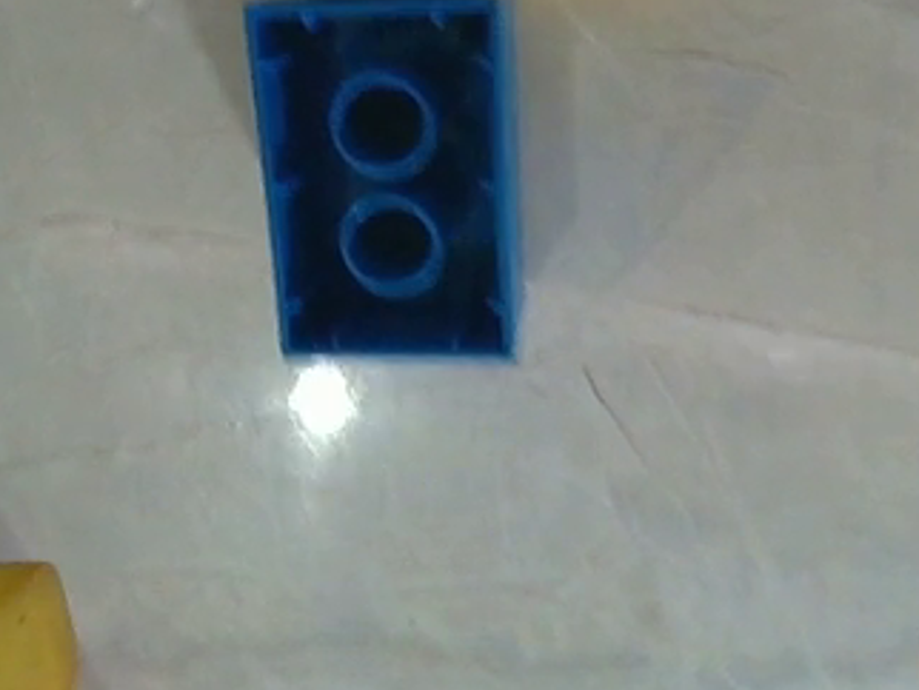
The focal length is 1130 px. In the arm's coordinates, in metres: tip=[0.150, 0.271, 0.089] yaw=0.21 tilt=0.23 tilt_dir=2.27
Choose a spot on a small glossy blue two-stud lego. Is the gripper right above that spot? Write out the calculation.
Small glossy blue two-stud lego: pixel (395, 175)
Going straight down, the gripper lands at: (553, 299)
Error right in the image: about -0.019 m
Error up in the image: about 0.026 m
Image right, in the arm's axes = (cos(yaw), sin(yaw)) = (cos(0.21), sin(0.21)) = (0.978, 0.208)
Image up, in the arm's axes = (-sin(yaw), cos(yaw)) = (-0.208, 0.978)
Move = error right * image right + error up * image up = -0.019 * (0.978, 0.208) + 0.026 * (-0.208, 0.978) = (-0.024, 0.021) m
Goal = tip + move = (0.150, 0.271) + (-0.024, 0.021) = (0.126, 0.292) m
Length of the move = sqrt((-0.024)^2 + 0.021^2) = 0.032 m
Lined up (within 0.02 m)? 0.032 >= 0.02, so no
